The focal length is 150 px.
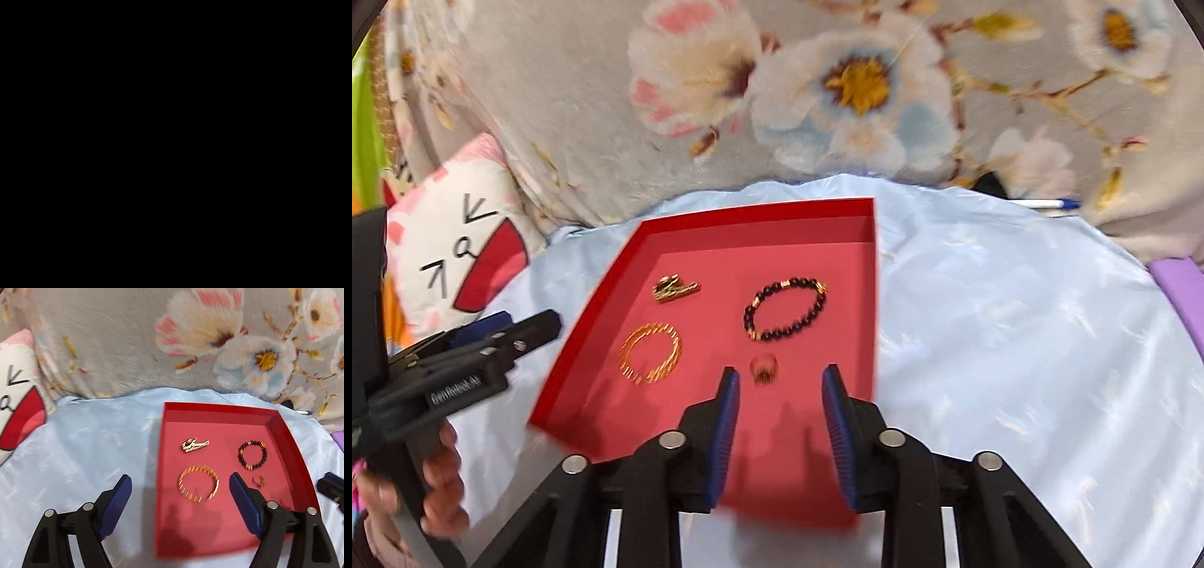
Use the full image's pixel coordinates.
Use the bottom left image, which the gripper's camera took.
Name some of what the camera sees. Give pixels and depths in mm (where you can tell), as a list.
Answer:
- pale blue cloth (81, 451): 245 mm
- red tray (295, 451): 204 mm
- cartoon-face pillow (4, 392)

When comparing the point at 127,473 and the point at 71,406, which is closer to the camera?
the point at 127,473

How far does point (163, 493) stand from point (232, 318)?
34.2 cm

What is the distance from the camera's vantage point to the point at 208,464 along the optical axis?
237 mm

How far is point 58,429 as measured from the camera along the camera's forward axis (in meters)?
0.273

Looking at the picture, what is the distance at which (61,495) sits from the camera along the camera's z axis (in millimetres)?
184

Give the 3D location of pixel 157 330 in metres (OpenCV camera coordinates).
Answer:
(-0.032, -0.201, 0.266)

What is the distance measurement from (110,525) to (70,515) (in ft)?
0.084

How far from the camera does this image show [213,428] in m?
0.293

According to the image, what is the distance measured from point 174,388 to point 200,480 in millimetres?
249

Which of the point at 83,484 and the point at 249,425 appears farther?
the point at 249,425

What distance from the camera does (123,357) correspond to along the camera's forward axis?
0.313m

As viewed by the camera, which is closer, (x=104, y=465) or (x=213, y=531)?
(x=213, y=531)

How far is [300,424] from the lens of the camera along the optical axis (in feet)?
1.006

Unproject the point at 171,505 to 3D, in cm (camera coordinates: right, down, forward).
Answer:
(-0.2, 10.6, 19.1)

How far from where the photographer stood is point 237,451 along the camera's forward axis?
255 mm

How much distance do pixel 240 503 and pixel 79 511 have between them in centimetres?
10.0

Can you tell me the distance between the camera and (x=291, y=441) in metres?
0.219
